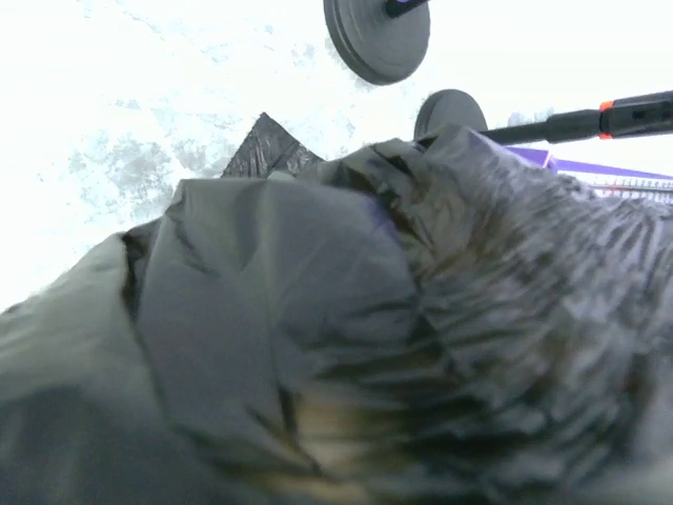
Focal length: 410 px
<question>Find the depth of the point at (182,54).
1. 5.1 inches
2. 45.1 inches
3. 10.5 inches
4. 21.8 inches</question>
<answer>3</answer>
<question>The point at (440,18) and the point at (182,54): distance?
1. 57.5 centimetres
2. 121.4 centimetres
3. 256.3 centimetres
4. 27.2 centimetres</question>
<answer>4</answer>
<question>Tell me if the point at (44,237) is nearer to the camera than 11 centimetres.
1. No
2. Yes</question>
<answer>1</answer>
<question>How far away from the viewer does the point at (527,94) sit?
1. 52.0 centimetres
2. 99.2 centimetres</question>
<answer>1</answer>
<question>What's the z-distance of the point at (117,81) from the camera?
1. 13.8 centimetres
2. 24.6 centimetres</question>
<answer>2</answer>
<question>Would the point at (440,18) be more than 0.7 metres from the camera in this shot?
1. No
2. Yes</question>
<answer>1</answer>
